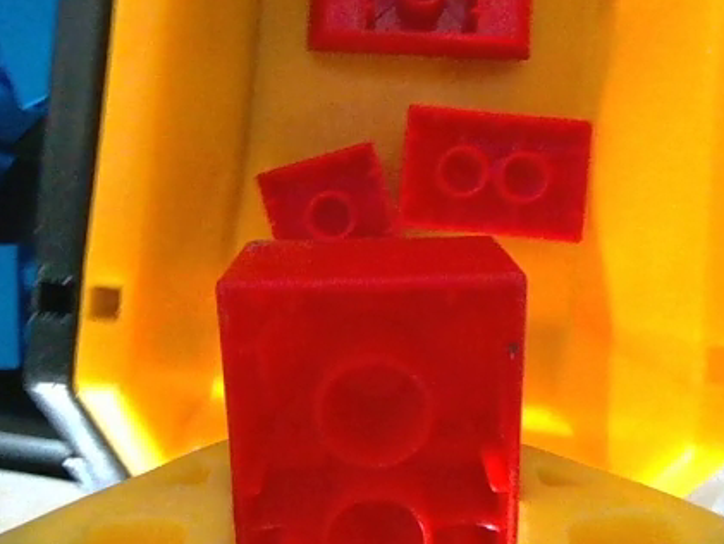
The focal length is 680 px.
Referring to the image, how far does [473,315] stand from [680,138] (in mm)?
95

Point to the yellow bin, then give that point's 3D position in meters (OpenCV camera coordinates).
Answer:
[666,80], at (0.066, -0.042, 0.144)

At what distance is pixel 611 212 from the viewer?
0.558ft

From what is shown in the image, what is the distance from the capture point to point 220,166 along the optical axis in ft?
0.554

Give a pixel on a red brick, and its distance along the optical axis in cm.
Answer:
[370,391], 6.8 cm

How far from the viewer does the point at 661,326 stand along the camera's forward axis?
14.1 cm

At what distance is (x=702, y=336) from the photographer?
125 millimetres

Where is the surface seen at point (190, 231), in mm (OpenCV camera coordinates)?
(-39, -9, 152)

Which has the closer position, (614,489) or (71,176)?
(614,489)

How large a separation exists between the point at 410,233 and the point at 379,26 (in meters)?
0.056

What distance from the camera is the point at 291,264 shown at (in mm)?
71

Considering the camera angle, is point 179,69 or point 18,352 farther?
point 18,352

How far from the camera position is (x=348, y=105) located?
196 millimetres

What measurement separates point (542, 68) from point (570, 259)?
0.184 feet

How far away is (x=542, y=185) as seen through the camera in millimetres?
175

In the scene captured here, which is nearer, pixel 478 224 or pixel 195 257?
pixel 195 257

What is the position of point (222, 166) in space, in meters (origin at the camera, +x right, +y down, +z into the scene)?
(-0.035, -0.027, 0.171)

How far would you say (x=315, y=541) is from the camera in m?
0.072

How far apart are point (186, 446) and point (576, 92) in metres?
0.144
